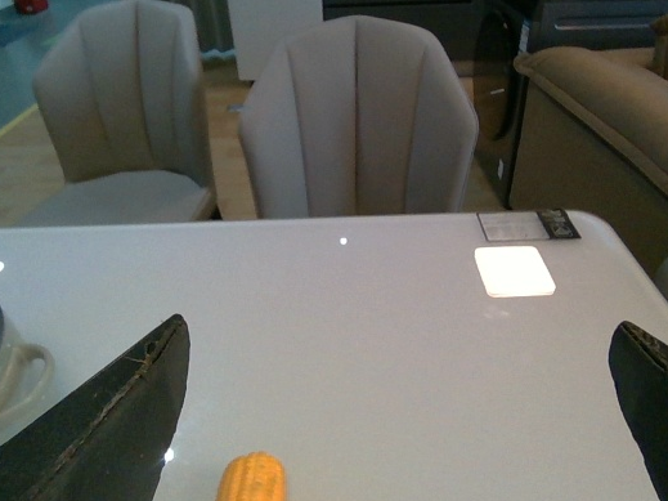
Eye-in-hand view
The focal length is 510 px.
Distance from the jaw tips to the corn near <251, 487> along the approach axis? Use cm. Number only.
14.3
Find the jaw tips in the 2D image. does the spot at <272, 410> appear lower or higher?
lower
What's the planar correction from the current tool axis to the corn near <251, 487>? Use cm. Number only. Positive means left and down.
[8.3, 27.5]
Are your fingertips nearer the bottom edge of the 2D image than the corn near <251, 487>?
no
